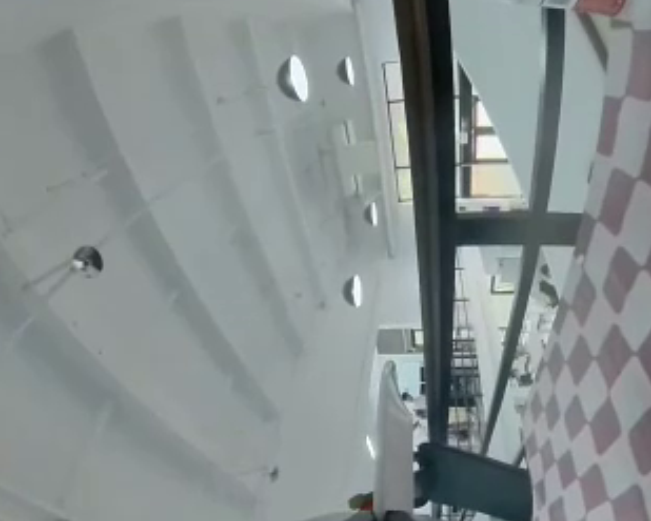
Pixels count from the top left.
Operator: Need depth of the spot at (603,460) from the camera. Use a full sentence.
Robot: Measured from the camera, the spot at (603,460) is 0.307 metres away.
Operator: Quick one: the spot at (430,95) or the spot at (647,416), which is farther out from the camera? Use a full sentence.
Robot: From the camera's viewpoint, the farther of the spot at (647,416) and the spot at (430,95) is the spot at (430,95).
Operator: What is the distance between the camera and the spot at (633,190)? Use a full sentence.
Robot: The spot at (633,190) lies at roughly 0.316 metres from the camera.
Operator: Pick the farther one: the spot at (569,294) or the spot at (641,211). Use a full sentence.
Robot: Of the spot at (569,294) and the spot at (641,211), the more remote from the camera is the spot at (569,294).
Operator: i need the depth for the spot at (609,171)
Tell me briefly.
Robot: The spot at (609,171) is at a depth of 0.374 metres.
